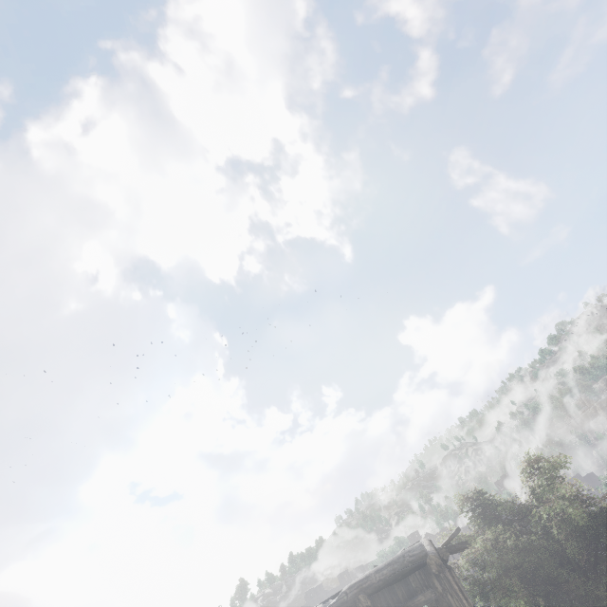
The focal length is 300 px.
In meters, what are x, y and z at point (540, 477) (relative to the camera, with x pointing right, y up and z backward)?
(15.14, -11.14, -19.42)

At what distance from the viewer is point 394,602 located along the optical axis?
8.29 meters

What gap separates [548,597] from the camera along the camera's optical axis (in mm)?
15141

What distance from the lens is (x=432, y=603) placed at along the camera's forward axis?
8008mm

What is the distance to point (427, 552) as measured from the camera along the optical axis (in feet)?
28.6

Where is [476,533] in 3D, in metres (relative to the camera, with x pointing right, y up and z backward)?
(11.10, -14.75, -19.47)

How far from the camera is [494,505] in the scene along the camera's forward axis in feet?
68.0

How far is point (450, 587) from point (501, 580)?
39.7 ft

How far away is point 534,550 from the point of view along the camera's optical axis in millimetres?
16031

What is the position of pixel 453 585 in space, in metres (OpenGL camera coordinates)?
(4.04, -7.59, -8.16)

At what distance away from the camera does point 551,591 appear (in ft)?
48.6

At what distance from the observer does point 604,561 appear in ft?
57.1

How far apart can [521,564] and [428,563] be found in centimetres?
1152

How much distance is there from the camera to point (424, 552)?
8688 mm
